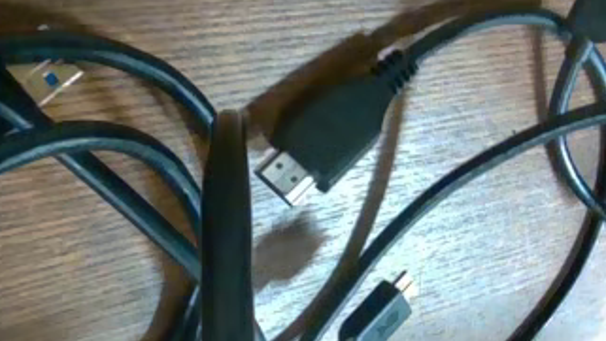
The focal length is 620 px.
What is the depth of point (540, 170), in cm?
22.8
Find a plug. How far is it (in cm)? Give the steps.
Position in the image: (325, 138)
Edges: (272, 188), (403, 57)
Size in the image = √((403 − 272)² + (188 − 57)²) = 185 px
Real size ≈ 5.0 cm
Distance = focal length × real size ÷ size in the image = 620 × 5.0 ÷ 185 = 16.8 cm
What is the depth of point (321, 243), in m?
0.191
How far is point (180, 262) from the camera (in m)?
0.159
